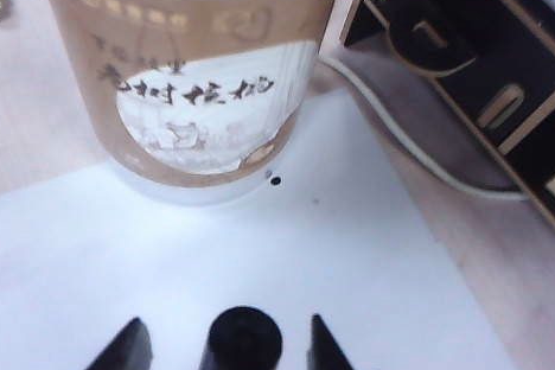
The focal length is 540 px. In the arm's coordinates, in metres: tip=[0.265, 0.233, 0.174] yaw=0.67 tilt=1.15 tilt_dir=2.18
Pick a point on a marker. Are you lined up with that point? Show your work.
Marker: pixel (238, 352)
Going straight down, the gripper lands at: (228, 336)
Gap right in the image ~ 0.002 m
Gap up in the image ~ -0.003 m
Image right, in the arm's axes = (cos(yaw), sin(yaw)) = (cos(0.67), sin(0.67)) = (0.784, 0.621)
Image up, in the arm's axes = (-sin(yaw), cos(yaw)) = (-0.621, 0.784)
Move = gap right * image right + gap up * image up = 0.002 * (0.784, 0.621) + (-0.003) * (-0.621, 0.784) = (0.003, -0.001) m
New position = tip + move = (0.265, 0.233) + (0.003, -0.001) = (0.268, 0.232) m
Distance to move = sqrt(0.003**2 + (-0.001)**2) = 0.003 m
Lined up (within 0.02 m)? 0.003 < 0.02, so yes
